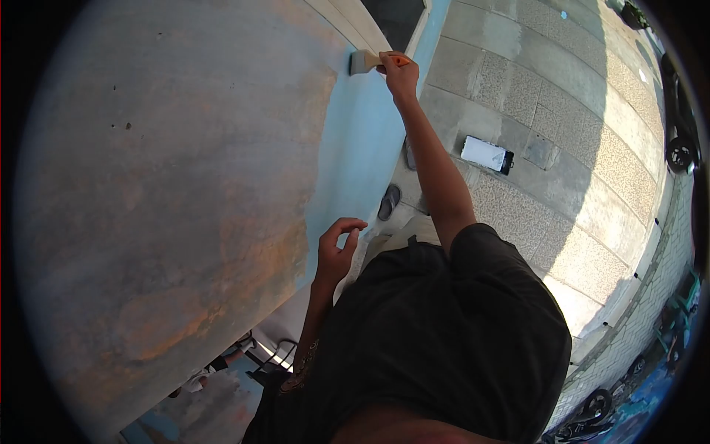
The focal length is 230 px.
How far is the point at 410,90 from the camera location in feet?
1.292

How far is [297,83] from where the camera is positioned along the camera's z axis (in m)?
0.376

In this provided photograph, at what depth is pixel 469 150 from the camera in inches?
46.78

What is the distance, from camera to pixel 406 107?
404mm

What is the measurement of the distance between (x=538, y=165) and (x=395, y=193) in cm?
98.2

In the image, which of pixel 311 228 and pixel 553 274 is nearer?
pixel 311 228

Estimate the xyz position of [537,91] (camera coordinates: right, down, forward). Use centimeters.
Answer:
(110.6, -80.8, 93.0)

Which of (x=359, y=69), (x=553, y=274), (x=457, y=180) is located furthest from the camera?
(x=553, y=274)

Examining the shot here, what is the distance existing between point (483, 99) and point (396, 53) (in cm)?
106.2

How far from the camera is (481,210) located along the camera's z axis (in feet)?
4.290

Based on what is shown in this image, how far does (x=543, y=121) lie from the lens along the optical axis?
0.984m

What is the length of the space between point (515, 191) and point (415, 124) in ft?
3.778

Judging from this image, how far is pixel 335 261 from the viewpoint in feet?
1.350

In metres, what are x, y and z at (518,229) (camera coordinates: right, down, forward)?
(1.033, 0.064, 1.233)

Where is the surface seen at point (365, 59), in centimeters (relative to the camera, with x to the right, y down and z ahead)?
(1.0, -37.5, 43.5)

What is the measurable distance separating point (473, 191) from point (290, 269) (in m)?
1.147

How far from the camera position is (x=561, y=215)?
3.530ft

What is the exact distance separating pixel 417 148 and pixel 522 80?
51.36 inches

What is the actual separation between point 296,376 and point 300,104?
47.5 centimetres

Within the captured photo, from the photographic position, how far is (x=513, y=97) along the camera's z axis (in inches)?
40.45

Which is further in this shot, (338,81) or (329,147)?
(329,147)

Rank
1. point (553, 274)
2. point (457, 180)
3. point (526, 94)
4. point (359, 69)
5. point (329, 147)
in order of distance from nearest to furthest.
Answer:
point (457, 180) → point (359, 69) → point (329, 147) → point (526, 94) → point (553, 274)

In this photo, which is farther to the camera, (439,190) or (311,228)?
(311,228)
